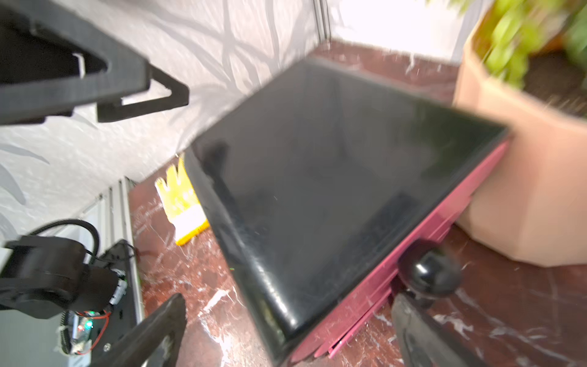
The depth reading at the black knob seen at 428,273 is 10.9 cm.
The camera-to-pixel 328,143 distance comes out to 14.6 cm.
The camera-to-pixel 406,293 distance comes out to 15.2 cm.
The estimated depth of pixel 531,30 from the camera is 14.9 cm.
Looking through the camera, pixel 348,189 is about 12.2 cm away.
